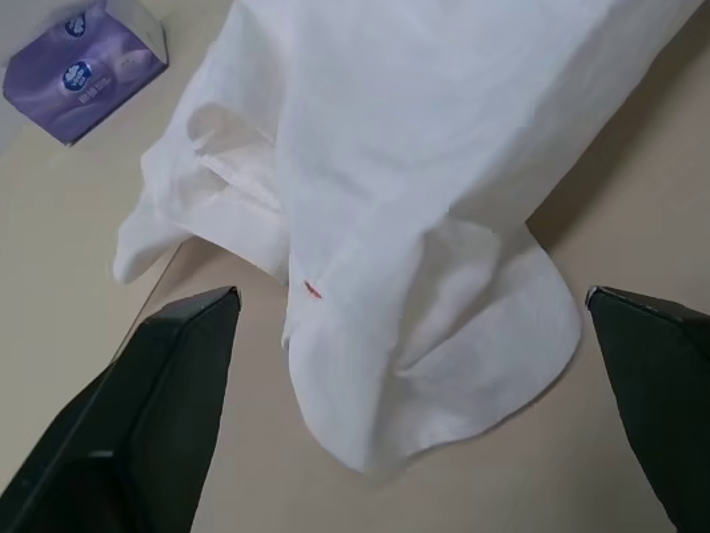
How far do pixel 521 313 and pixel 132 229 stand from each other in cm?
18.3

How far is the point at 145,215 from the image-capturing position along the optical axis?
0.796ft

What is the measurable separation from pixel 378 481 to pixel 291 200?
0.322 ft

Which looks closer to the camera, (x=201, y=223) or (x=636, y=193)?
(x=636, y=193)

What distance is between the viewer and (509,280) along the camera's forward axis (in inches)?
6.09

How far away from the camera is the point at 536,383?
0.140 metres

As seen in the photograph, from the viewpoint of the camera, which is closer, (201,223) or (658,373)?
(658,373)

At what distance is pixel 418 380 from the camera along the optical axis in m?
0.150

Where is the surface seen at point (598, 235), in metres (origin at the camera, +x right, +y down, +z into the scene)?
(0.073, -0.009, 0.155)

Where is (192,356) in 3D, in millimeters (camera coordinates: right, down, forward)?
(-23, 13, 76)

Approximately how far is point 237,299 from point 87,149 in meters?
0.406

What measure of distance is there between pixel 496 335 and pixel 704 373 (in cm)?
7.9

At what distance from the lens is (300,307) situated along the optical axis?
16.3 centimetres

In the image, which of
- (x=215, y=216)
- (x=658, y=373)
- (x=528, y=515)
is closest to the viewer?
(x=658, y=373)

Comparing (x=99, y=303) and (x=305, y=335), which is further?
(x=99, y=303)

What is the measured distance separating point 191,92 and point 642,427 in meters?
0.223

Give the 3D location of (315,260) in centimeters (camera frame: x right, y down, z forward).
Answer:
(-1.3, -0.2, 16.6)

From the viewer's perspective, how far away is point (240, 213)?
22.1 centimetres

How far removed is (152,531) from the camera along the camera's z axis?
0.064 meters

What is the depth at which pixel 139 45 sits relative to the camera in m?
0.426

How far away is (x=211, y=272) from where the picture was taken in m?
0.256

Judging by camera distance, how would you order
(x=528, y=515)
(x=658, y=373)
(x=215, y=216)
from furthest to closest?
(x=215, y=216), (x=528, y=515), (x=658, y=373)

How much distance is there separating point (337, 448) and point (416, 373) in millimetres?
33
